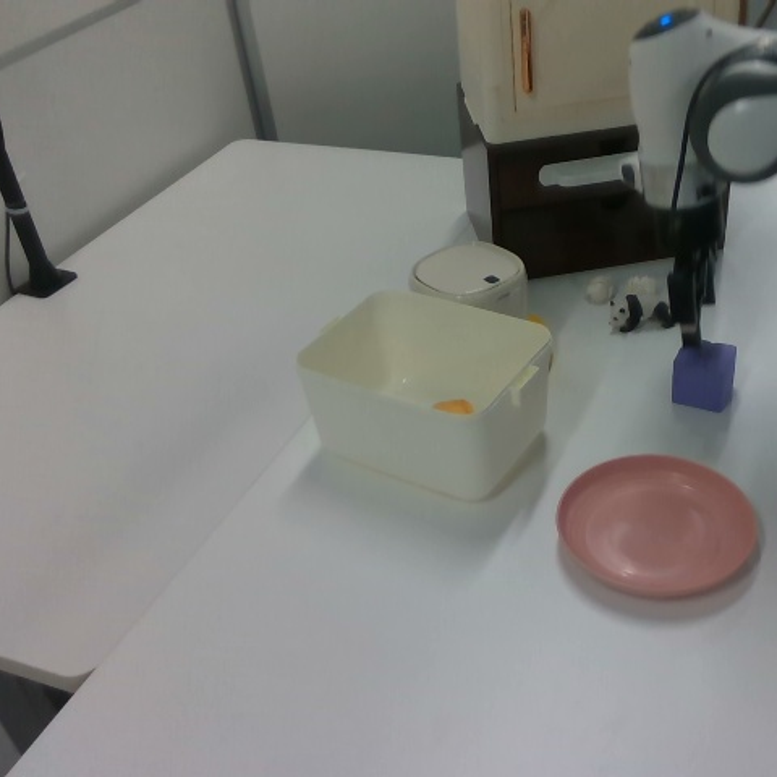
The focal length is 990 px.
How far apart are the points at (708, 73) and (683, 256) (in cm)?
19.6
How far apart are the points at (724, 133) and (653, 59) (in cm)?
12.8
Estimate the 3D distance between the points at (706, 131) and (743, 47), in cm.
11.7
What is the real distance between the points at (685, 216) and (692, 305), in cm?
9.5
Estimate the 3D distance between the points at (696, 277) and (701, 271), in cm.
0.9
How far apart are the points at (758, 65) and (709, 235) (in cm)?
20.9
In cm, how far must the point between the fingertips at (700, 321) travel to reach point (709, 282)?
5.2
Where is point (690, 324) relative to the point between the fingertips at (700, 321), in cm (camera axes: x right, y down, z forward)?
-2.2, 0.7, -5.4
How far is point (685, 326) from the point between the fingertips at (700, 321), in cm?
6.3
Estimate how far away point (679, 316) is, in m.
1.07
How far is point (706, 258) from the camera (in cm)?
108.4
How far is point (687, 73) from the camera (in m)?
0.95
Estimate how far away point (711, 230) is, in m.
1.05
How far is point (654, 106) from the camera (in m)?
0.97
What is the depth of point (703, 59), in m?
0.95
